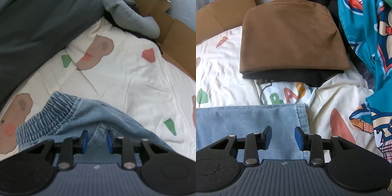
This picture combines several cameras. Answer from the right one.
Quick check: how far is the blue patterned cloth at pixel (x=377, y=60) from the folded brown garment at pixel (x=291, y=37), in centimetres? Leave out the unit. 22
Range to the blue patterned cloth at pixel (x=377, y=60), in centimetres? Leave out the unit. 21
What depth does the camera see the folded brown garment at pixel (x=291, y=37) at, in centimetres? Leave out the unit. 25
Estimate how far from the lens the trouser leg at pixel (x=240, y=119) is. Give it in centimetres. Leave out the unit. 24
Guess how far the spot at pixel (x=239, y=100) is from the lens. Give it in centimetres. Leave out the unit. 27
Please estimate how far the trouser leg at pixel (x=240, y=119) lies from the spot at pixel (x=362, y=63). Give it in centimetres. Leave out the unit. 37
Seen from the camera, which is farther off, the spot at pixel (x=200, y=143) or the spot at pixel (x=201, y=94)? spot at pixel (x=201, y=94)
Give the depth of the spot at pixel (x=320, y=13) relative to the camera. Give it in centimetres. Leave out the unit. 27
